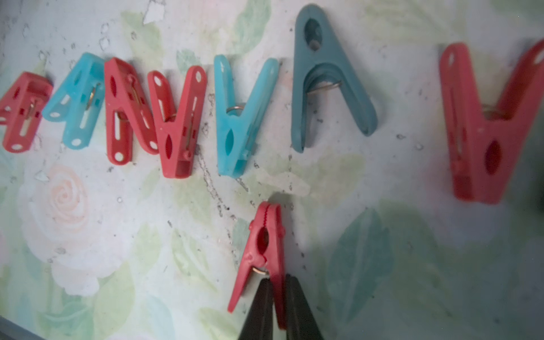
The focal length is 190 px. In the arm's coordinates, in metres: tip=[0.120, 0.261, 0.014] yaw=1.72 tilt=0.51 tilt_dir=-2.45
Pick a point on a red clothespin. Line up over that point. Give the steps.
Red clothespin: at (263, 250)
Spot straight below the gripper: (278, 278)
Error right in the picture ≈ -0.004 m
Error up in the picture ≈ 0.018 m
Picture right, in the arm's axes = (cos(yaw), sin(yaw)) = (cos(1.72), sin(1.72)) = (-0.149, 0.989)
Picture up, in the arm's axes = (-sin(yaw), cos(yaw)) = (-0.989, -0.149)
Move = error right · picture right + error up · picture up = -0.004 · (-0.149, 0.989) + 0.018 · (-0.989, -0.149) = (-0.017, -0.007) m
Goal = tip + move = (0.120, 0.261) + (-0.017, -0.007) = (0.103, 0.254) m
Distance to move = √((-0.017)² + (-0.007)²) = 0.018 m
Lined up before moving (within 0.02 m)? 0.018 < 0.02, so yes
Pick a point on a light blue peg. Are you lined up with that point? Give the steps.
Light blue peg: at (242, 118)
Spot straight below the gripper: (278, 278)
Error right in the picture ≈ -0.015 m
Error up in the picture ≈ 0.076 m
Picture right, in the arm's axes = (cos(yaw), sin(yaw)) = (cos(1.72), sin(1.72)) = (-0.149, 0.989)
Picture up, in the arm's axes = (-sin(yaw), cos(yaw)) = (-0.989, -0.149)
Move = error right · picture right + error up · picture up = -0.015 · (-0.149, 0.989) + 0.076 · (-0.989, -0.149) = (-0.073, -0.026) m
Goal = tip + move = (0.120, 0.261) + (-0.073, -0.026) = (0.047, 0.235) m
Distance to move = √((-0.073)² + (-0.026)²) = 0.077 m
Lined up (within 0.02 m)? 0.077 ≥ 0.02, so no
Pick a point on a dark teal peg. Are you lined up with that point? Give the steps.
Dark teal peg: at (327, 79)
Spot straight below the gripper: (278, 278)
Error right in the picture ≈ 0.023 m
Error up in the picture ≈ 0.091 m
Picture right, in the arm's axes = (cos(yaw), sin(yaw)) = (cos(1.72), sin(1.72)) = (-0.149, 0.989)
Picture up, in the arm's axes = (-sin(yaw), cos(yaw)) = (-0.989, -0.149)
Move = error right · picture right + error up · picture up = 0.023 · (-0.149, 0.989) + 0.091 · (-0.989, -0.149) = (-0.093, 0.009) m
Goal = tip + move = (0.120, 0.261) + (-0.093, 0.009) = (0.027, 0.270) m
Distance to move = √((-0.093)² + 0.009²) = 0.093 m
Lined up (within 0.02 m)? 0.093 ≥ 0.02, so no
